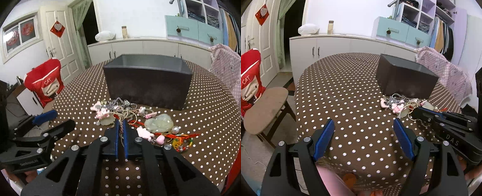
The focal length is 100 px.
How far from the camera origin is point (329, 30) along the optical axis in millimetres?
1026

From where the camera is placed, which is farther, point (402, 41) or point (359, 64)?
point (402, 41)

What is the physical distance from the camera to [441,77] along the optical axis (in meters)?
0.64

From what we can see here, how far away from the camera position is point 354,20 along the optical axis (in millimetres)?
1040

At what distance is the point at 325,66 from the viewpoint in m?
0.28

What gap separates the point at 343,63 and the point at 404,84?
21.5cm

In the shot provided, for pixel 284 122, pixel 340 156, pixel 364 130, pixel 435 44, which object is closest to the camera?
pixel 340 156

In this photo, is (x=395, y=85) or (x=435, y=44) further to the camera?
(x=435, y=44)

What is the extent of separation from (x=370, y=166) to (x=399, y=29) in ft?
3.97

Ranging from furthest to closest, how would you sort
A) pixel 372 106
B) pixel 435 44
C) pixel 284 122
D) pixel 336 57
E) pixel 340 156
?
pixel 435 44 > pixel 284 122 > pixel 336 57 > pixel 372 106 > pixel 340 156

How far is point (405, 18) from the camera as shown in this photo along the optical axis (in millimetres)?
758

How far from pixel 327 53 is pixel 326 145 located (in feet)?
3.44

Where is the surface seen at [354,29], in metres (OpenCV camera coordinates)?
(-0.108, -0.969, 1.135)

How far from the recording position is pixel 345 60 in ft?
1.12

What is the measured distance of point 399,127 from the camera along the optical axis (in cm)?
9.6

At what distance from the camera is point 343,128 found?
12.4 cm

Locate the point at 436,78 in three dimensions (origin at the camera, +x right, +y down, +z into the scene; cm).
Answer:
(17.9, -4.5, 17.8)

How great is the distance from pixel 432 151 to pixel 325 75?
0.823 ft

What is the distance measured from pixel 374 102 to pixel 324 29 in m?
1.49

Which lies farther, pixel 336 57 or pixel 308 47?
pixel 308 47

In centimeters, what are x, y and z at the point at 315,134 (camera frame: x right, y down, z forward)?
(-4.5, 3.5, 8.1)

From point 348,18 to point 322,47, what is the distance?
63.8 cm

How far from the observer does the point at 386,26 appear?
0.82 metres
